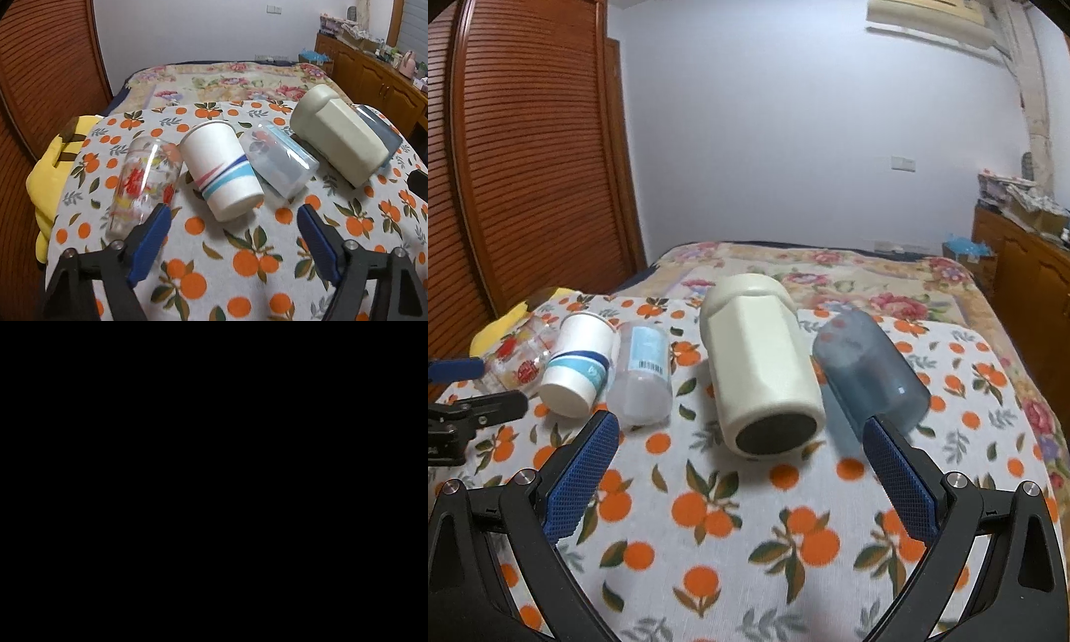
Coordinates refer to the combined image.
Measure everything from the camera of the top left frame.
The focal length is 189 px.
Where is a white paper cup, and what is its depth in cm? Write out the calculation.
Pixel: (221, 163)
Opposite edges: (194, 182), (246, 157)
Apparent size = sqrt((246 - 194)**2 + (182 - 157)**2) = 58 px
Actual size ~ 5.5 cm
Depth = focal length * actual size / apparent size = 189 * 5.5 / 58 = 17.9 cm
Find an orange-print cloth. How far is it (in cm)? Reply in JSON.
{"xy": [251, 264], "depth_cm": 15.6}
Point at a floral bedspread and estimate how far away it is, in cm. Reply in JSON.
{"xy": [224, 81], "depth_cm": 103.2}
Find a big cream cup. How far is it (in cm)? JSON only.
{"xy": [338, 142], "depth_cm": 20.5}
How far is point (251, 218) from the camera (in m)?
0.191
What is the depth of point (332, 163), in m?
0.228
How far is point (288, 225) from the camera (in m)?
0.186
